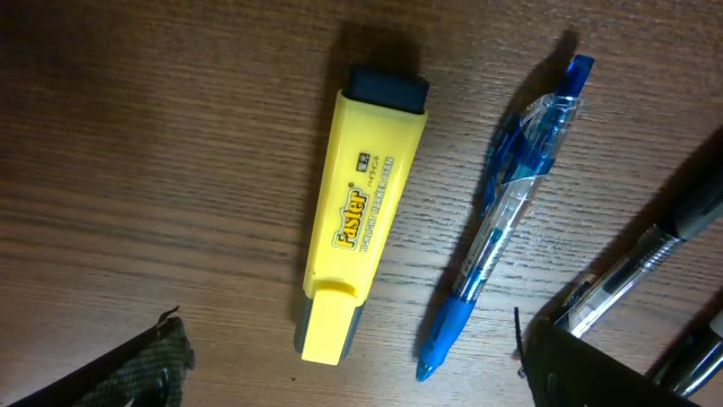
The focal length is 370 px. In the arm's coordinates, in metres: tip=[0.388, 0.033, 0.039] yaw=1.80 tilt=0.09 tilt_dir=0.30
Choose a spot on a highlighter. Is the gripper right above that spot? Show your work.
Highlighter: pixel (362, 209)
Where the gripper would land: (357, 255)
Gap right in the image ≈ 0.001 m
Gap up in the image ≈ 0.018 m
Image right, in the arm's axes = (cos(yaw), sin(yaw)) = (cos(1.80), sin(1.80)) = (-0.227, 0.974)
Image up, in the arm's axes = (-sin(yaw), cos(yaw)) = (-0.974, -0.227)
Move = gap right × image right + gap up × image up = 0.001 × (-0.227, 0.974) + 0.018 × (-0.974, -0.227) = (-0.018, -0.003) m
New position = tip + move = (0.388, 0.033) + (-0.018, -0.003) = (0.370, 0.030) m
Distance to move = √((-0.018)² + (-0.003)²) = 0.018 m
Lined up (within 0.02 m)? 0.018 < 0.02, so yes
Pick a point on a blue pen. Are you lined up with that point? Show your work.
Blue pen: pixel (496, 226)
Where the gripper would land: (357, 255)
Gap right in the image ≈ 0.047 m
Gap up in the image ≈ 0.009 m
Image right, in the arm's axes = (cos(yaw), sin(yaw)) = (cos(1.80), sin(1.80)) = (-0.227, 0.974)
Image up, in the arm's axes = (-sin(yaw), cos(yaw)) = (-0.974, -0.227)
Move = gap right × image right + gap up × image up = 0.047 × (-0.227, 0.974) + 0.009 × (-0.974, -0.227) = (-0.019, 0.044) m
New position = tip + move = (0.388, 0.033) + (-0.019, 0.044) = (0.369, 0.077) m
Distance to move = √((-0.019)² + 0.044²) = 0.048 m
Lined up (within 0.02 m)? 0.048 ≥ 0.02, so no
